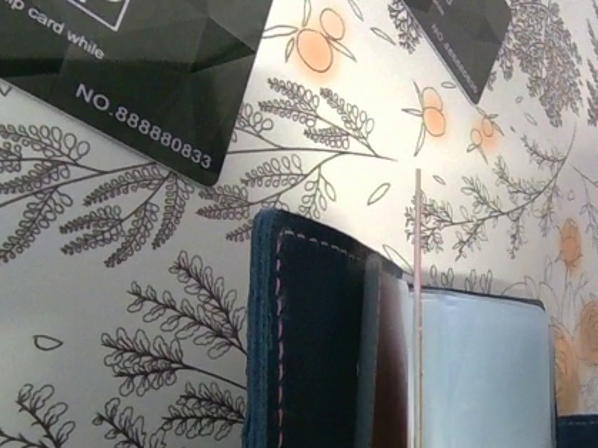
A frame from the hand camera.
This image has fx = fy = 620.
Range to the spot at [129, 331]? 11.5 centimetres
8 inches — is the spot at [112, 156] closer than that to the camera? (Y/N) Y
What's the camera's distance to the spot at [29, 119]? 11.0 centimetres
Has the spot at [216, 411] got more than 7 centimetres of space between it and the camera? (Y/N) Y
